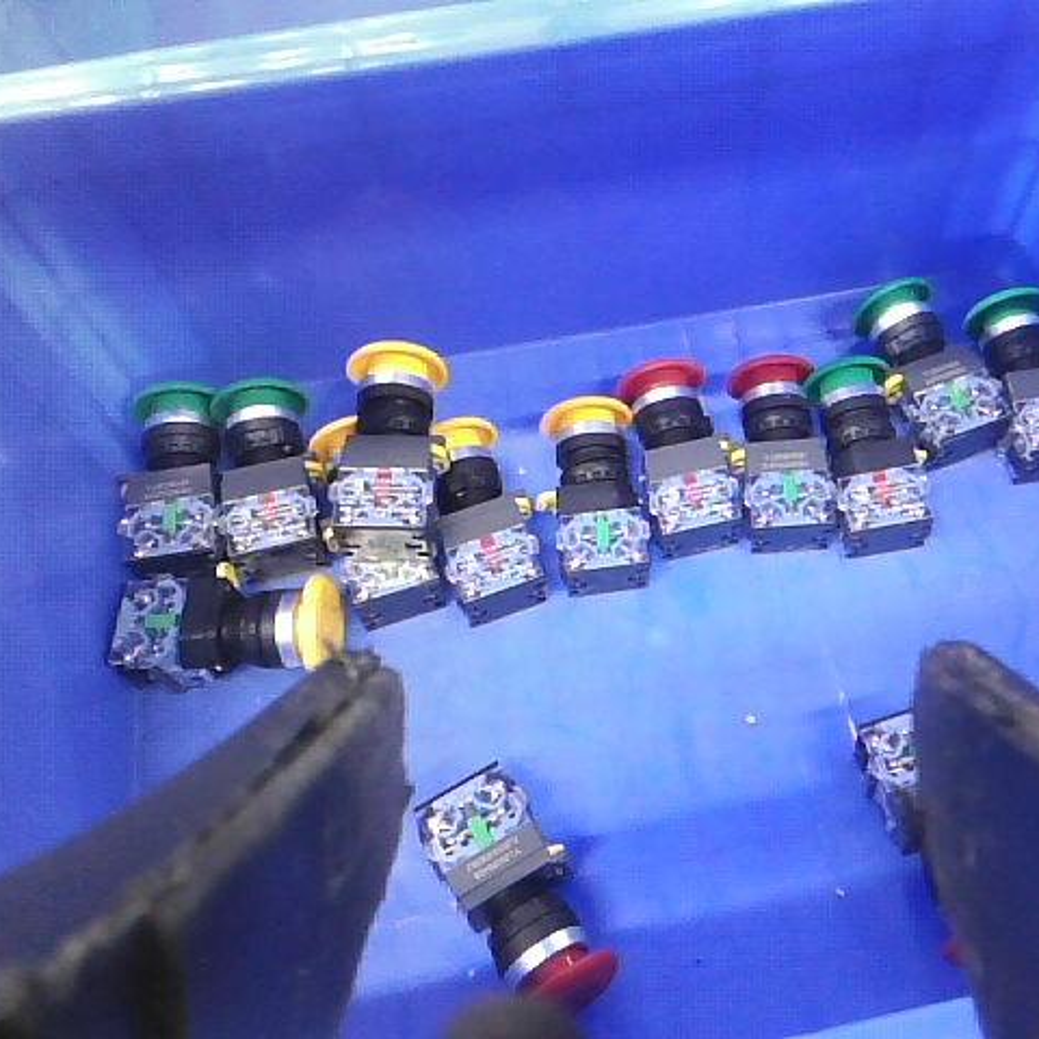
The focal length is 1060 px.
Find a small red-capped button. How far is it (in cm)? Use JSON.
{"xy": [771, 366], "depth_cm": 43.6}
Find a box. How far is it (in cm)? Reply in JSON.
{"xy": [566, 195], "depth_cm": 40.7}
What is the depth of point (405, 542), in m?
0.387
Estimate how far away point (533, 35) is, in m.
0.352
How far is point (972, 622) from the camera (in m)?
0.414
